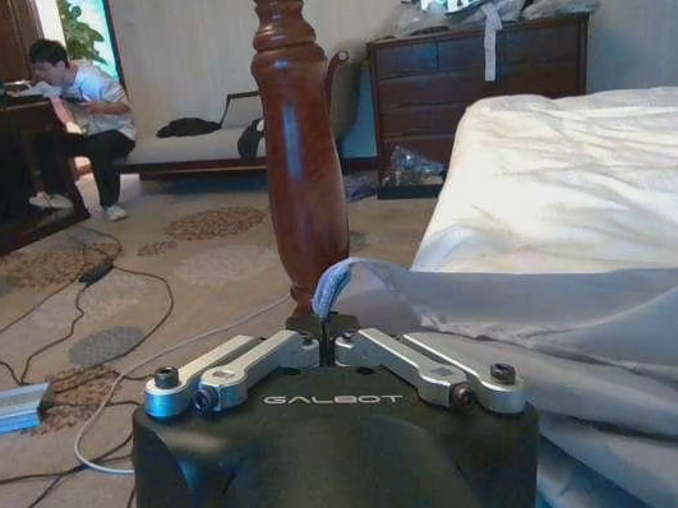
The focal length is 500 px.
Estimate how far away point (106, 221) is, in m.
3.214
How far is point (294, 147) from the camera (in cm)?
60.0
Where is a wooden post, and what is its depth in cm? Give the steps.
Position in the image: (307, 195)
Edge pixels: (264, 105), (323, 97)
Size in the image = √((323 − 264)² + (105 − 97)²) = 60 px
Real size ≈ 7.2 cm
Depth = focal length × real size / size in the image = 500 × 7.2 / 60 = 60.0 cm
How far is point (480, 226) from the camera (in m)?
0.557
